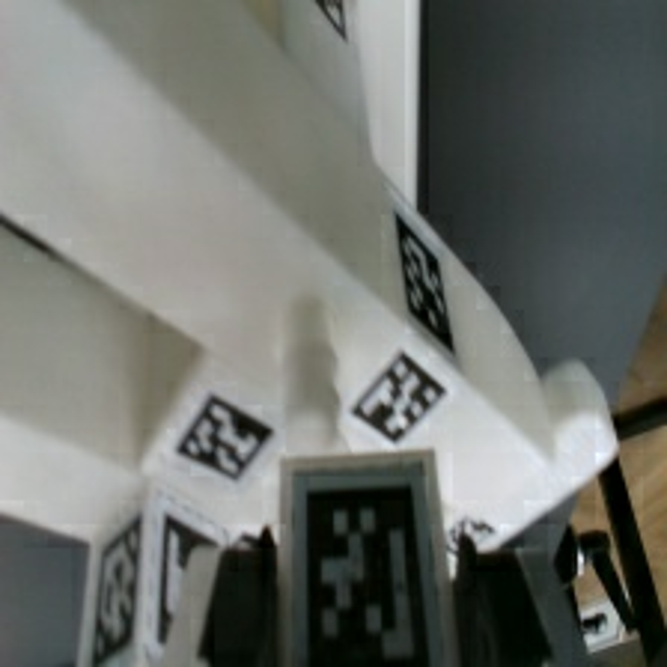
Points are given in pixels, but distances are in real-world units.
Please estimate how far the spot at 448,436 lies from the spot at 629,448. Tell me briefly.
Roughly 79 in.

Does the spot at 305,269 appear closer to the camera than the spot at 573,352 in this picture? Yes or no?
Yes

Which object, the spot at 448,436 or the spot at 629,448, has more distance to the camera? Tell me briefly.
My answer is the spot at 629,448.

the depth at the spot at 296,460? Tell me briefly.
3 in.

